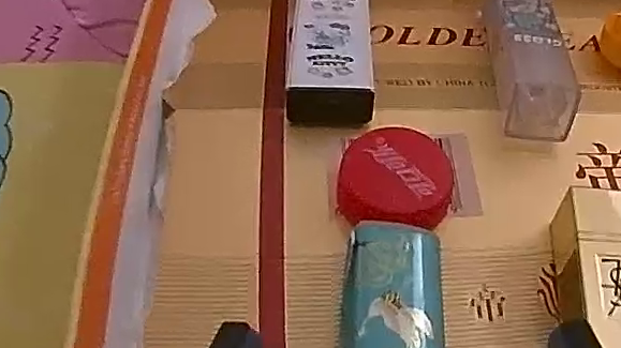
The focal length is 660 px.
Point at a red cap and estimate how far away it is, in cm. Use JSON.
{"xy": [396, 174], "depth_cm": 16.4}
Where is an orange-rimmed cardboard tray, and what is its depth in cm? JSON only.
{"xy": [253, 237], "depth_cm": 16.2}
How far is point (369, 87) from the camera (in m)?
0.18
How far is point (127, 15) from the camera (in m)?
0.22
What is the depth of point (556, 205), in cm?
18.1
